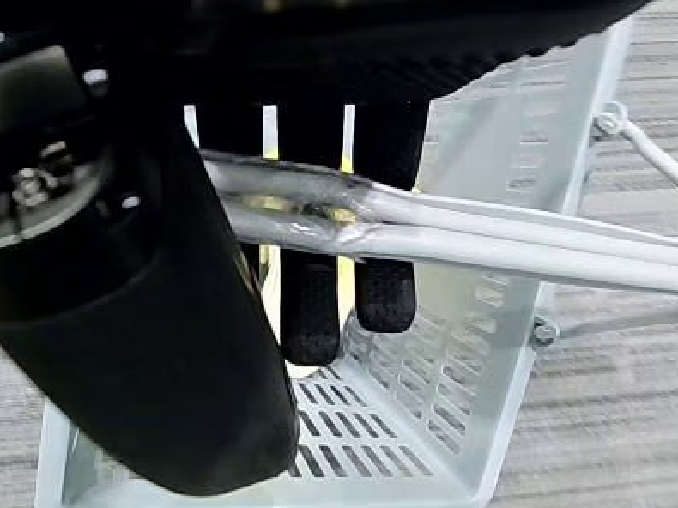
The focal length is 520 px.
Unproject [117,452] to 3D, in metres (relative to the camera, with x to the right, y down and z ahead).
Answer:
(-0.032, 0.029, 0.071)

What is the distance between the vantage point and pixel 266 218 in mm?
98

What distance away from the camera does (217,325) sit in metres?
0.065

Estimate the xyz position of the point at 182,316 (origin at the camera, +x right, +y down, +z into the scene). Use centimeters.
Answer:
(-1.9, 0.8, 6.1)

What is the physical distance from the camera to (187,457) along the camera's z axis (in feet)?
0.250

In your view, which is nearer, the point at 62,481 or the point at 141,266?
the point at 141,266

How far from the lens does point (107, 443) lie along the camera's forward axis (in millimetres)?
69

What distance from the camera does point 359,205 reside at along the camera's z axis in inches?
3.91

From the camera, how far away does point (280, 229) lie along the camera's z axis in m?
0.099

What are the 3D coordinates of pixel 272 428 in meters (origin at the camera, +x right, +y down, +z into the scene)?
(-0.011, 0.028, 0.083)

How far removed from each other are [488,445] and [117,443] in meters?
0.266

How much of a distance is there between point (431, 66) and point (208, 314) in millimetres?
41

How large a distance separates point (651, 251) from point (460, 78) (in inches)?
3.36

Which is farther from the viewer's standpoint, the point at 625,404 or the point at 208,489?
the point at 625,404

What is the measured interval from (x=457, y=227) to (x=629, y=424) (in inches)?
27.70

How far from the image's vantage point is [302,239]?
10.1 centimetres

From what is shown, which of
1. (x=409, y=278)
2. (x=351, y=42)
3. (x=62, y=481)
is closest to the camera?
(x=351, y=42)

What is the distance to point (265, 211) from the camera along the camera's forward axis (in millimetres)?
98

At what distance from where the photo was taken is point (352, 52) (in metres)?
0.057

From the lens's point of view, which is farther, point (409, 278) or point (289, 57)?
point (409, 278)

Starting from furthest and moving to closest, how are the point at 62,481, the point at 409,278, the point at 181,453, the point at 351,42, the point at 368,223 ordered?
1. the point at 62,481
2. the point at 409,278
3. the point at 368,223
4. the point at 181,453
5. the point at 351,42

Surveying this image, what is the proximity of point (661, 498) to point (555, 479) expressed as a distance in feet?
0.428

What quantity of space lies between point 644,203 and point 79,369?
2.882 feet
